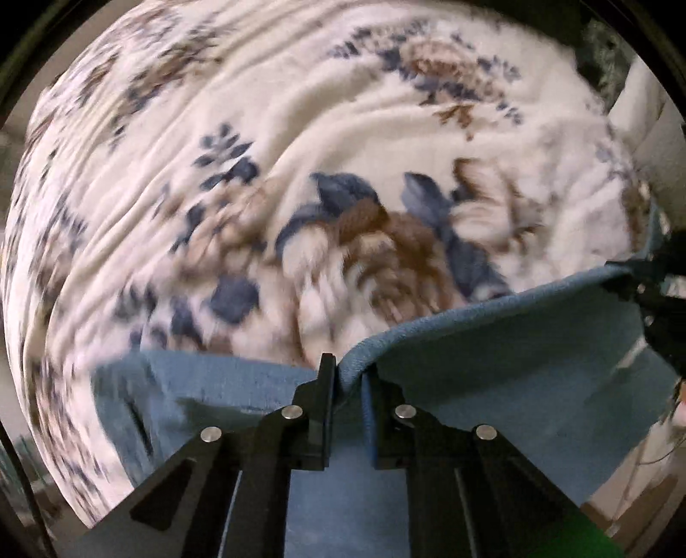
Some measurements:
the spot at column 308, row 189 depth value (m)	0.23
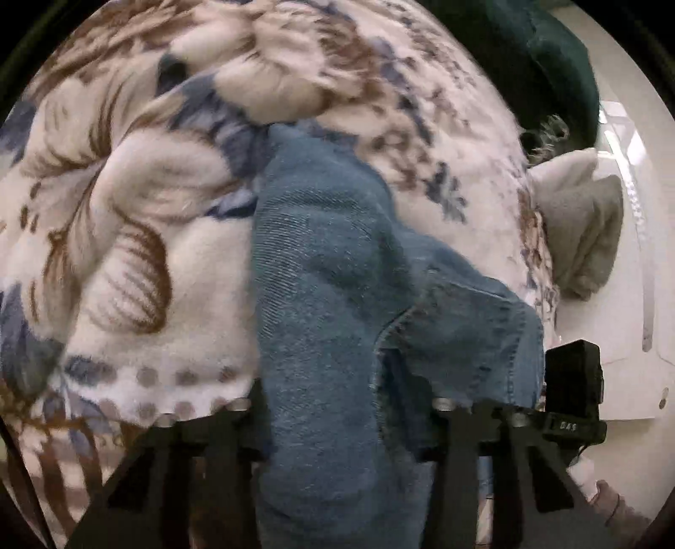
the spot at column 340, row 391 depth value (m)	0.09
